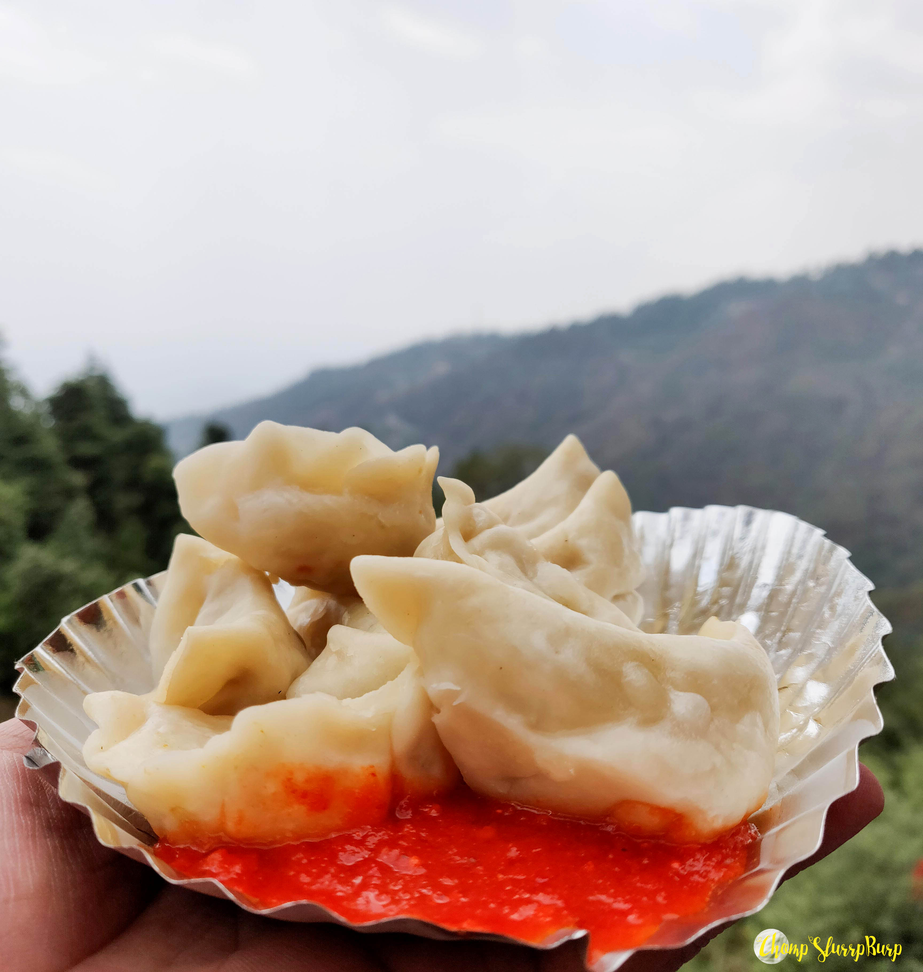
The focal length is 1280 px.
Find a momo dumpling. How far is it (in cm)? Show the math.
Pixel: (583, 700)
Edges: (358, 589), (769, 779)
Size in the image = sqrt((769 - 358)^2 + (779 - 589)^2) = 453 px
Real size: about 7.0 cm
Depth = focal length * real size / size in the image = 1280 * 7.0 / 453 = 19.8 cm
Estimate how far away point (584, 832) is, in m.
0.198
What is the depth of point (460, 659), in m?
0.197
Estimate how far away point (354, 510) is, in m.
0.232
